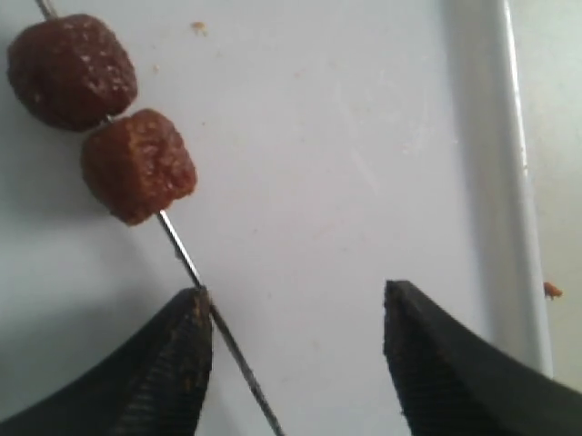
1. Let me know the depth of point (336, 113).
Roughly 14 cm.
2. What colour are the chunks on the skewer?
Reddish brown
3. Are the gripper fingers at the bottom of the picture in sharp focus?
No, the gripper fingers look dark and blurry.
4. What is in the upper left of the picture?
It is a thin metal skewer with two chunks of what looks like food on it.
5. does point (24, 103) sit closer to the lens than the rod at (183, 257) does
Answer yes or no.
Yes.
